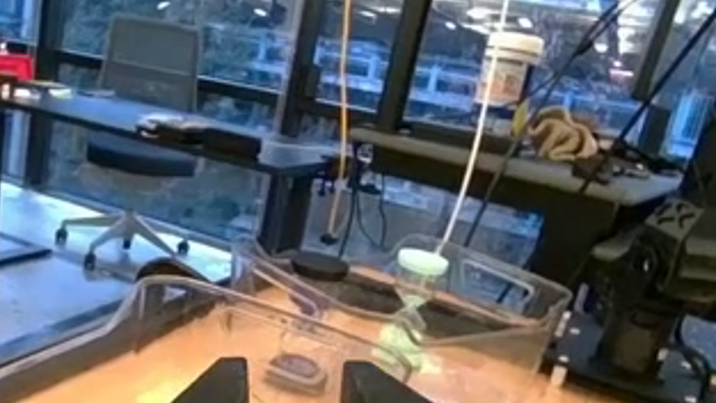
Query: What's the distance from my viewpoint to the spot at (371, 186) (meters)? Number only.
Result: 1.419
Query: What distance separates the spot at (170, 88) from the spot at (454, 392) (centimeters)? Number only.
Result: 319.2
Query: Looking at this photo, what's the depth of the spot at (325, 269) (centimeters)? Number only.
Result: 56.7
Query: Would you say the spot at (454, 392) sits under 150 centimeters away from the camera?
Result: yes
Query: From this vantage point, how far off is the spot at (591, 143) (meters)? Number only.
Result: 1.405
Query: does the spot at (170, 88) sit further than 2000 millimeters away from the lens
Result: yes
